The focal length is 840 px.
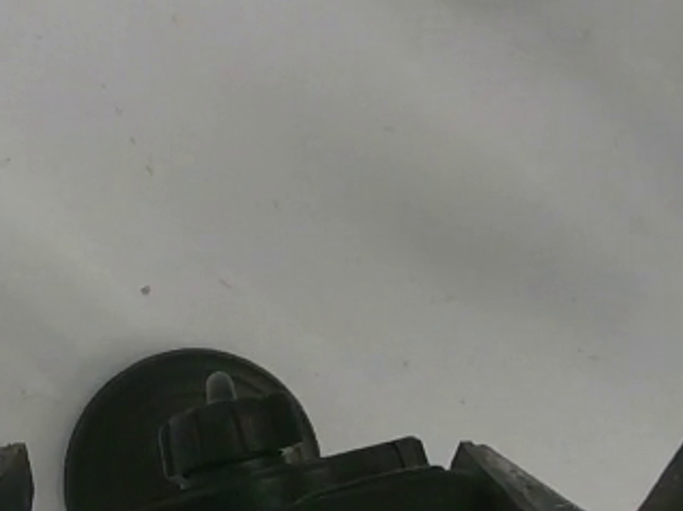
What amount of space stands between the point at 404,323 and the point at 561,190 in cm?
11.1

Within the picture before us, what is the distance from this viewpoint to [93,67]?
0.394 meters

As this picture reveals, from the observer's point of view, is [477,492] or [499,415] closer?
[477,492]

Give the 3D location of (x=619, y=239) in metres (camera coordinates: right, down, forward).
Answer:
(0.141, -0.006, 0.442)

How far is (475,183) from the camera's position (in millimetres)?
428

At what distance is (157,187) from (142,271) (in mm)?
41

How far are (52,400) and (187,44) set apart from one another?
0.183 m

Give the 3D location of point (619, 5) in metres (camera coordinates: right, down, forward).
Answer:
(0.148, -0.132, 0.476)

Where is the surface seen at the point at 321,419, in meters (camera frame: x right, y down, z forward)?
(-0.009, 0.076, 0.378)

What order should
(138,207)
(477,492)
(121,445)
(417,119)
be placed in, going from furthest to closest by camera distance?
(417,119)
(138,207)
(121,445)
(477,492)

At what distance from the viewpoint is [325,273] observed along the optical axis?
0.397 meters

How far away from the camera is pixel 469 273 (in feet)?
1.362

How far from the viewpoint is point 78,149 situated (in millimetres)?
383

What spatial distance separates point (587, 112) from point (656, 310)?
108 mm

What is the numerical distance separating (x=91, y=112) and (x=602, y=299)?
26.7cm

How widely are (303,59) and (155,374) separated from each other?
0.571 ft

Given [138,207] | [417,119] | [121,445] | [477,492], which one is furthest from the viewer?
[417,119]

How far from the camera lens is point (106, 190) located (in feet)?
1.250

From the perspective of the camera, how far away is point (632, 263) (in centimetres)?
44.1

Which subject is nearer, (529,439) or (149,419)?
(149,419)

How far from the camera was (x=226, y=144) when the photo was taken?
401 millimetres

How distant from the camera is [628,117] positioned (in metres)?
0.460

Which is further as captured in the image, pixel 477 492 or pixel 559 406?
pixel 559 406
